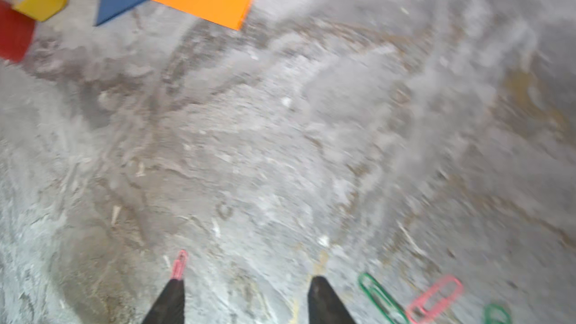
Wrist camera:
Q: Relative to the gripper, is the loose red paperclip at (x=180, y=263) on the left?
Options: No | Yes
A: Yes
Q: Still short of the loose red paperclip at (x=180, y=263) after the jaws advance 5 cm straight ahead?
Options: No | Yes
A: Yes
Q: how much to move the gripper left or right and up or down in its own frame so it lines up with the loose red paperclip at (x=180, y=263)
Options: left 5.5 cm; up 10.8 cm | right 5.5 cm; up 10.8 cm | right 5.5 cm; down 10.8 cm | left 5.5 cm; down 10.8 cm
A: left 5.5 cm; down 10.8 cm
